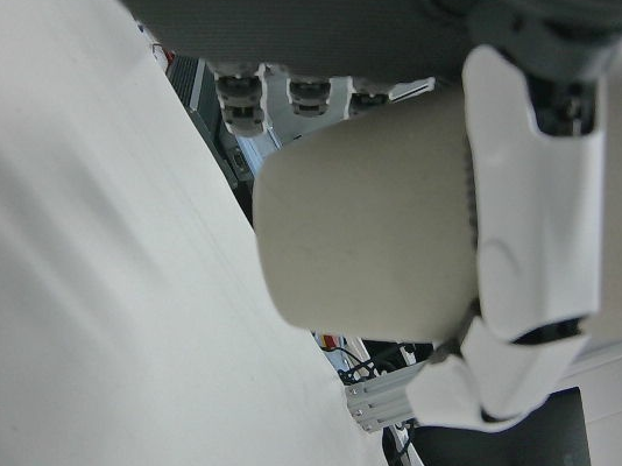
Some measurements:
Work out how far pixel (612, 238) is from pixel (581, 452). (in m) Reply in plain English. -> Pixel (581, 452) lies at a distance from pixel (612, 238) of about 1.199m.
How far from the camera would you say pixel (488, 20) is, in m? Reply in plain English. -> The camera sees pixel (488, 20) at a depth of 0.074m.
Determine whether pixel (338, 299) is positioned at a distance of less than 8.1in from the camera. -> Yes
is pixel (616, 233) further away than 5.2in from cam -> No
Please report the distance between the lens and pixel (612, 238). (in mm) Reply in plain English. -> The camera is separated from pixel (612, 238) by 90mm.
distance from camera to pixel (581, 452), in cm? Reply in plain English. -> The depth of pixel (581, 452) is 109.1cm.
